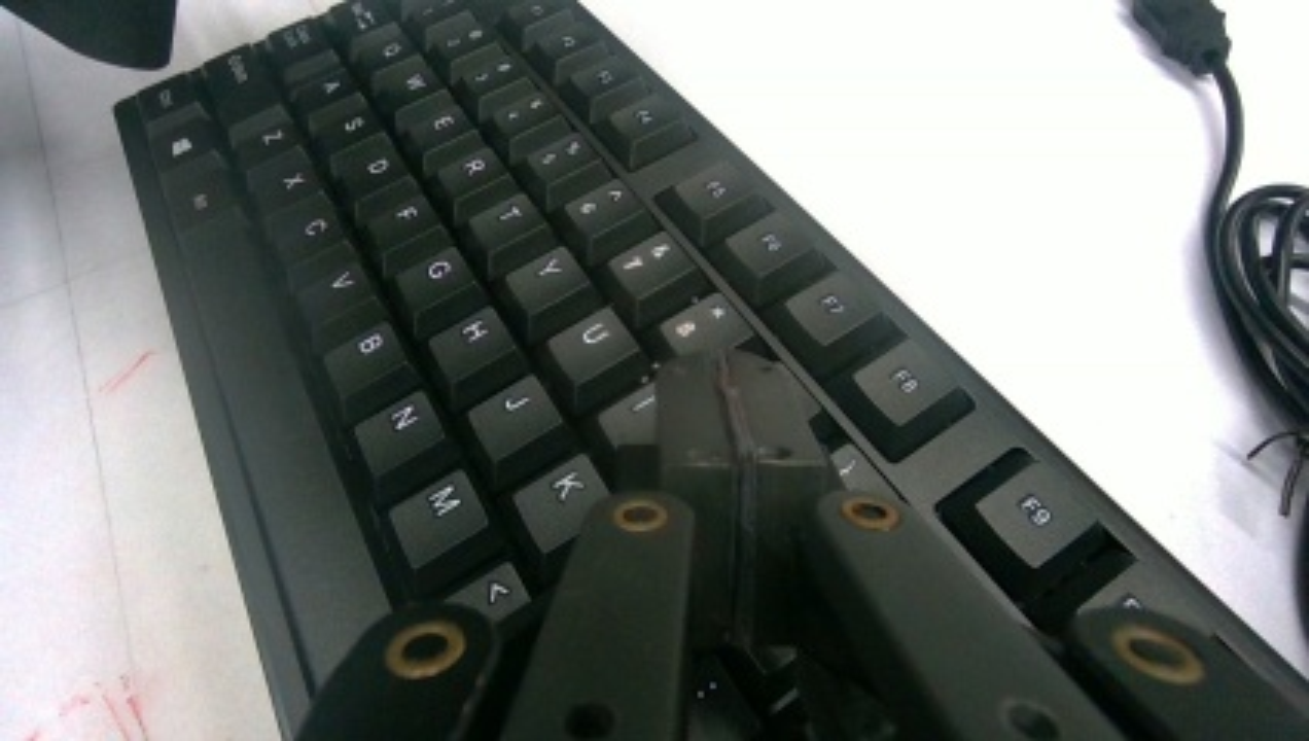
[request] Looking at the key at (x=517, y=424), how wide is it?
1) 3.0 centimetres
2) 1.7 centimetres
3) 5.3 centimetres
[reply] 2
[request] Camera distance of the key at (x=517, y=424)?
1) 24.6 centimetres
2) 51.0 centimetres
3) 11.8 centimetres
[reply] 3
[request] I'd like to know the distance between the keyboard at (x=461, y=223) and the key at (x=517, y=424).
1) 8.1 centimetres
2) 5.4 centimetres
[reply] 2
